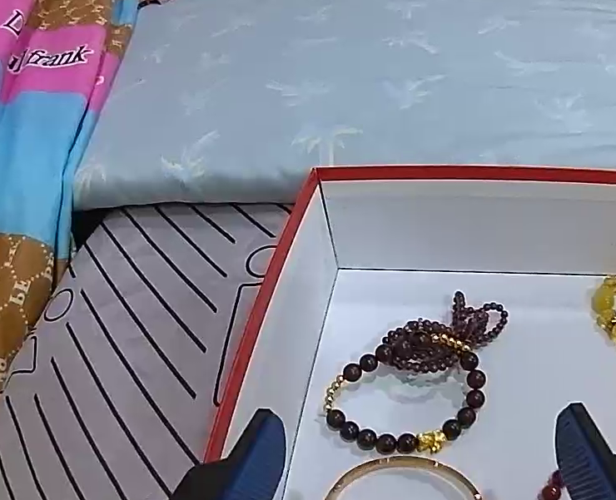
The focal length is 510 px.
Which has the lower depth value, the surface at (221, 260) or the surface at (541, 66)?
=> The surface at (221, 260)
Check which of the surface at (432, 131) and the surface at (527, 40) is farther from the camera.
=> The surface at (527, 40)
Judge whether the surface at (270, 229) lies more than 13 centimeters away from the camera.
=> Yes
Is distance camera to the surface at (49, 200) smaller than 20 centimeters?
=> No
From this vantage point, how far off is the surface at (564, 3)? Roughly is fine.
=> 45 centimeters
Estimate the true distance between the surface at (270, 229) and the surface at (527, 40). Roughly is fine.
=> 27 centimeters
